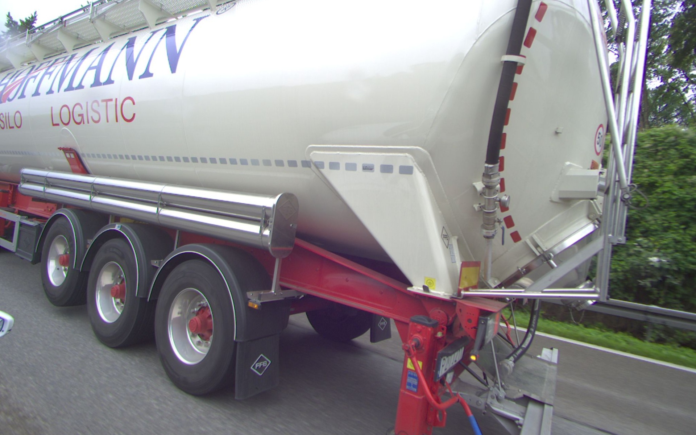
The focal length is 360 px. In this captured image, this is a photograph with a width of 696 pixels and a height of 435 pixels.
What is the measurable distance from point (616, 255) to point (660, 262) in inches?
11.1

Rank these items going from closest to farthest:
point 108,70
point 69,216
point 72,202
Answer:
point 108,70, point 72,202, point 69,216

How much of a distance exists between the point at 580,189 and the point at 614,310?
41.2 inches

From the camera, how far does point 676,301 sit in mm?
1570

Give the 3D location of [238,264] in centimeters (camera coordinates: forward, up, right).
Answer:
(338, -33, -105)

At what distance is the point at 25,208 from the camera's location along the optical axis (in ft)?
19.8

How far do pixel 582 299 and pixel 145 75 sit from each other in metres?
4.04

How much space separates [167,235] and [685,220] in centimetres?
381

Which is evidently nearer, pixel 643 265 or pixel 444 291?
pixel 643 265

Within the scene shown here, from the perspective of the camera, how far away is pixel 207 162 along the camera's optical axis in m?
3.14

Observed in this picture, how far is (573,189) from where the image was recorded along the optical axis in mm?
1885

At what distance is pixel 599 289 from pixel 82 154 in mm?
5526

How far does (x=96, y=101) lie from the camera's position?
12.9 ft

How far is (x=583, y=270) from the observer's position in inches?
84.1

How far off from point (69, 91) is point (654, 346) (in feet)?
33.5

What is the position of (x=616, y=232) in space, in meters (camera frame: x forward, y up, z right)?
(1.93, -0.02, 1.44)

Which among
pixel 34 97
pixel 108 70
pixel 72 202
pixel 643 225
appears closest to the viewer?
pixel 643 225

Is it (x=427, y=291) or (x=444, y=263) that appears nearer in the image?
(x=444, y=263)

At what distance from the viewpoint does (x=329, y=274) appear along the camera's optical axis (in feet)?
9.37

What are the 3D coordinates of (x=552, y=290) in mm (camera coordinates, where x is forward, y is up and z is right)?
(1881, -318, 1069)

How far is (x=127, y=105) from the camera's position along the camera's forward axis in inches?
142

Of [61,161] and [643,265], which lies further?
[61,161]

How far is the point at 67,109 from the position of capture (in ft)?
14.2
